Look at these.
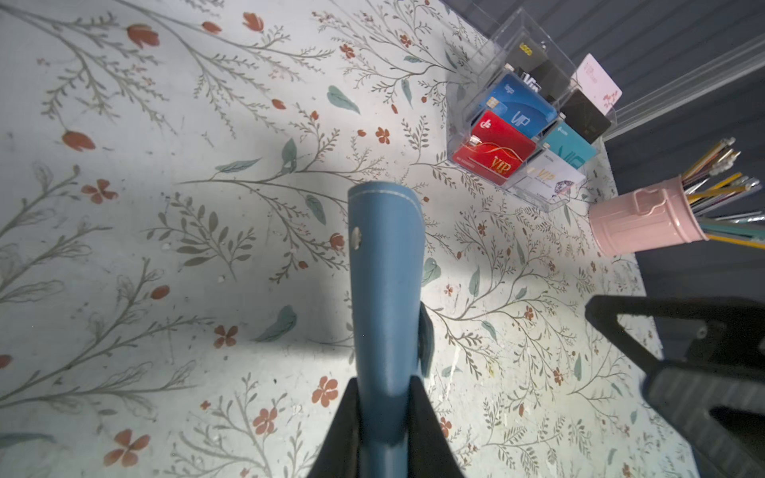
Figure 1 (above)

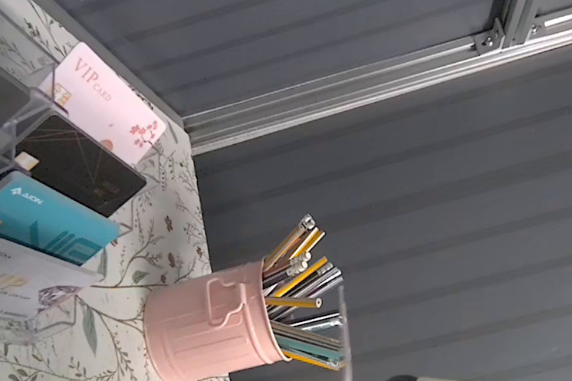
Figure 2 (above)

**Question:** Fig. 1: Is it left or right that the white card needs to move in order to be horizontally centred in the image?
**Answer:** left

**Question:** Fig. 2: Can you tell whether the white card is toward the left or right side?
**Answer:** left

